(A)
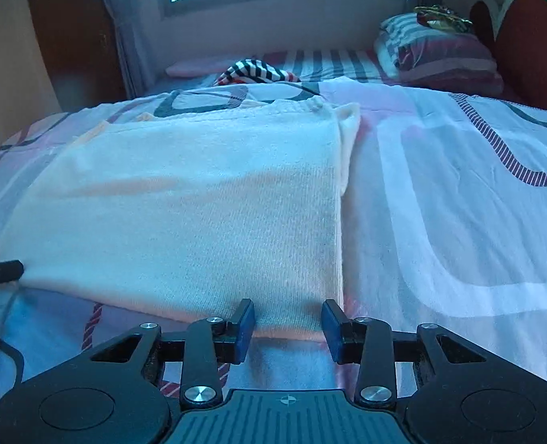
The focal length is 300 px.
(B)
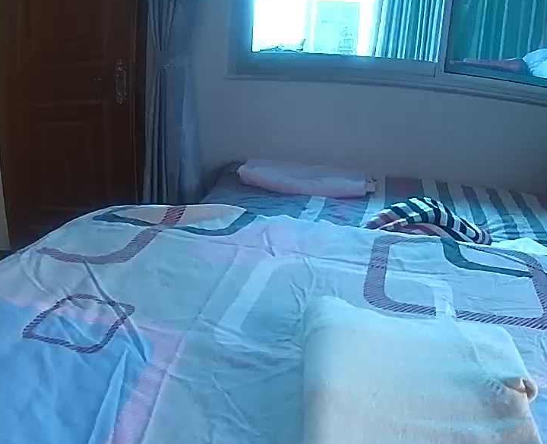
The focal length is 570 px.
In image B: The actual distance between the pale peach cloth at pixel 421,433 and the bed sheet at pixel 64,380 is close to 31.6 cm.
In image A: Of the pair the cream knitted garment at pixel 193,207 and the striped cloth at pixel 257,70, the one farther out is the striped cloth.
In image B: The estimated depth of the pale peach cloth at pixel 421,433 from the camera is 37.5 cm.
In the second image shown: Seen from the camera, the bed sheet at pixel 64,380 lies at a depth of 47.7 cm.
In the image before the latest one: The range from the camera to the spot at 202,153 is 28.5 cm.
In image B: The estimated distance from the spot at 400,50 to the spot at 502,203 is 81.6 cm.
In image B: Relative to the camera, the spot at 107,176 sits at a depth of 247.6 cm.
